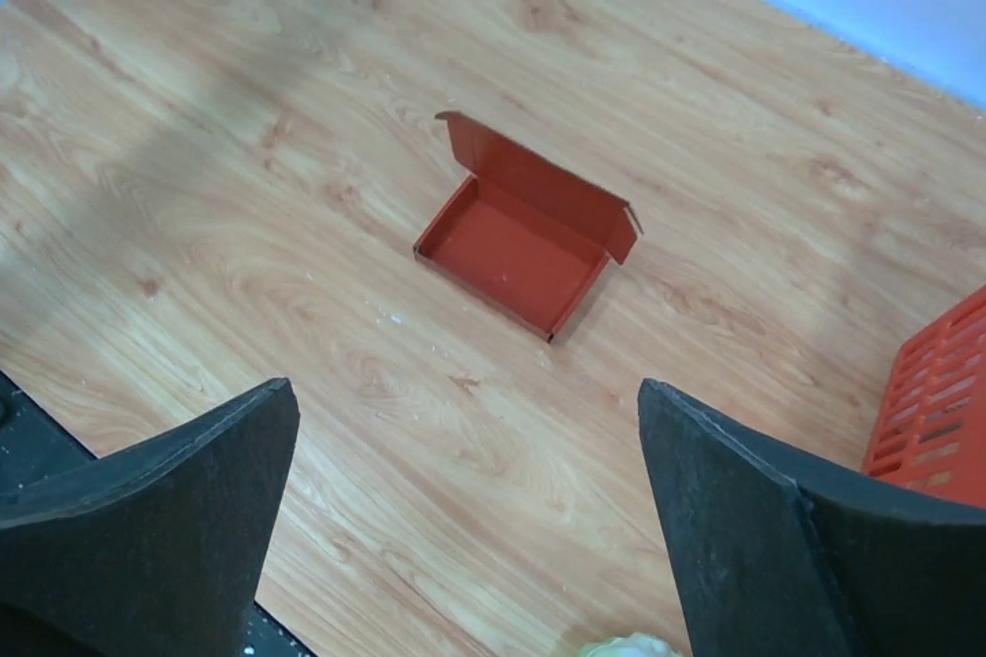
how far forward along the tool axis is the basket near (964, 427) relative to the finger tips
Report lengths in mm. 80
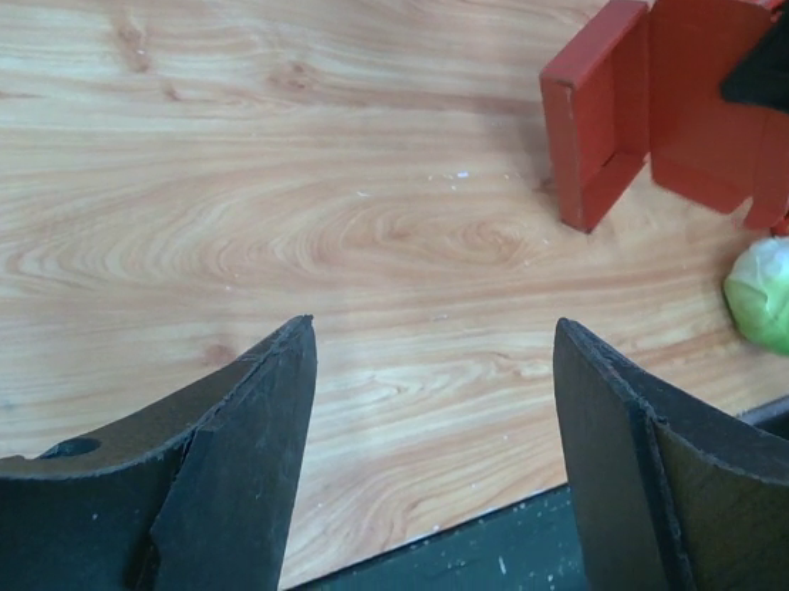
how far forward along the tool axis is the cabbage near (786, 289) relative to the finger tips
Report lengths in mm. 203
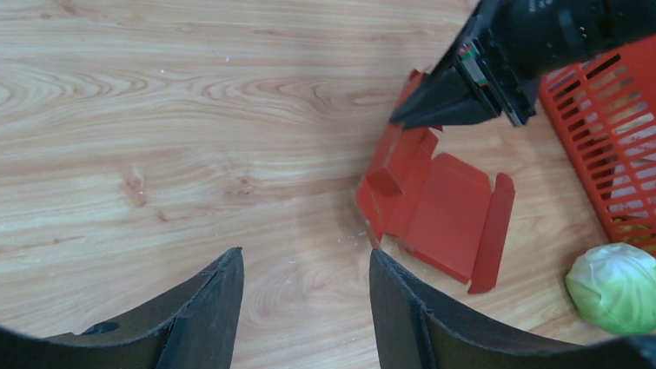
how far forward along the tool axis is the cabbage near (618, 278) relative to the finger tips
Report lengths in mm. 112
